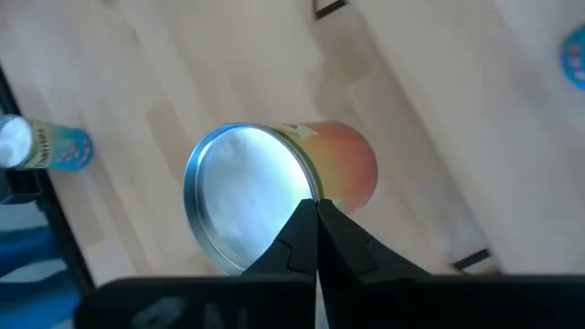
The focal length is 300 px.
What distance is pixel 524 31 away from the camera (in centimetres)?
25.3

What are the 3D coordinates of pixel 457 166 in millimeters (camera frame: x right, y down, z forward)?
(143, 3, 253)

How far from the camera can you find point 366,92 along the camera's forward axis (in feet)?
1.359

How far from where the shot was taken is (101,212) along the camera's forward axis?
45.9cm

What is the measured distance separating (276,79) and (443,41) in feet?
0.769

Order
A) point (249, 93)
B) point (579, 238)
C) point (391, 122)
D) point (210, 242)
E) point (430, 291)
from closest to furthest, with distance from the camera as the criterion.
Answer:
point (430, 291)
point (210, 242)
point (579, 238)
point (391, 122)
point (249, 93)

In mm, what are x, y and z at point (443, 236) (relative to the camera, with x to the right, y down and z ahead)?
(200, 96, 385)

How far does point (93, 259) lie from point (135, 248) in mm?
74

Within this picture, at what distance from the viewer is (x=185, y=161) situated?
44.4 cm

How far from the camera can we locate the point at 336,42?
1.396 ft

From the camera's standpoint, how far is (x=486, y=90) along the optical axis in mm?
255

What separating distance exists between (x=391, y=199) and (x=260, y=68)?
265 mm

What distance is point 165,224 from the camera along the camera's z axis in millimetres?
442

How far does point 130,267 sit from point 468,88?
0.496 meters

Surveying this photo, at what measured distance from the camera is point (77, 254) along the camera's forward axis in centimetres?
45.7

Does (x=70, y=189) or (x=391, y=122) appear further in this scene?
(x=70, y=189)

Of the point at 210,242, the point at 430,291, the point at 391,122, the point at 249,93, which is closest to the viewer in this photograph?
the point at 430,291

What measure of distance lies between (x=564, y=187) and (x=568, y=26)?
13.7 cm

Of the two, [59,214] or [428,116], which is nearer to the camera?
[428,116]

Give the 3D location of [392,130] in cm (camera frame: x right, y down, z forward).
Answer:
(13.9, -4.5, 40.5)

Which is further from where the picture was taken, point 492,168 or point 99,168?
point 99,168

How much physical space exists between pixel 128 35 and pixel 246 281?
0.558 metres

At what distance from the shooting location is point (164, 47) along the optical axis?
46.5cm
